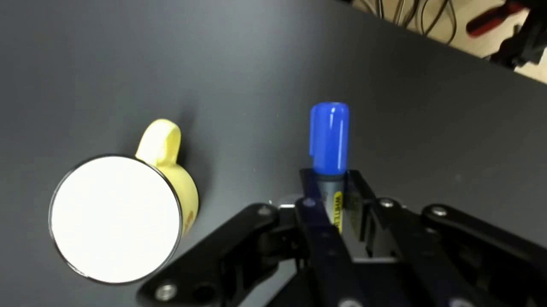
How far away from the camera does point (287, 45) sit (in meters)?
0.315

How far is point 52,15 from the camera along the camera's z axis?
1.015 feet

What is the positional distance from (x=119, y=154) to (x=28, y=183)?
160 mm

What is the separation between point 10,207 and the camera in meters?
0.313

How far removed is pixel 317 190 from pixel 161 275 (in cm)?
7.7

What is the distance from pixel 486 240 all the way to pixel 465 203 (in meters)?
0.253

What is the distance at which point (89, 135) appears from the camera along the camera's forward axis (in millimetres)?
313

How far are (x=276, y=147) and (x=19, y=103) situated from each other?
0.258 metres

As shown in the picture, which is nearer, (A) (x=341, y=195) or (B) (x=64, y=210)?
(A) (x=341, y=195)

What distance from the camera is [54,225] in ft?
0.748

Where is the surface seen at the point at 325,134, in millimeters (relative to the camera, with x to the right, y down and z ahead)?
(25, -10, 161)

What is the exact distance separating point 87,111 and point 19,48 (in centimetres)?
9.0

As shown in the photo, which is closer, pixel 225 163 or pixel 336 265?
pixel 336 265

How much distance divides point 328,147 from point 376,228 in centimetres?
5.2

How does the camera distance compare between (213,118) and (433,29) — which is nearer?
(213,118)

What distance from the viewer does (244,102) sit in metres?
0.315

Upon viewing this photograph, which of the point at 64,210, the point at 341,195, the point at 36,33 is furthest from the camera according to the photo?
the point at 36,33

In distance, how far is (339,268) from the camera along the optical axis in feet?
0.273

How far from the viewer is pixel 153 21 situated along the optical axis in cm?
31.1

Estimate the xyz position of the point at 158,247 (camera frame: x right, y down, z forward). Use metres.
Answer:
(-0.086, 0.068, 0.231)

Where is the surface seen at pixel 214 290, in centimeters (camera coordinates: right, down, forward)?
(-1.6, 3.6, 8.4)

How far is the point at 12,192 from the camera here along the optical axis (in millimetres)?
313

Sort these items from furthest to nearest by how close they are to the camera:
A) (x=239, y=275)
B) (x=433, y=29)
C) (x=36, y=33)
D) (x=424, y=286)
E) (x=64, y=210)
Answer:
(x=433, y=29)
(x=36, y=33)
(x=64, y=210)
(x=239, y=275)
(x=424, y=286)
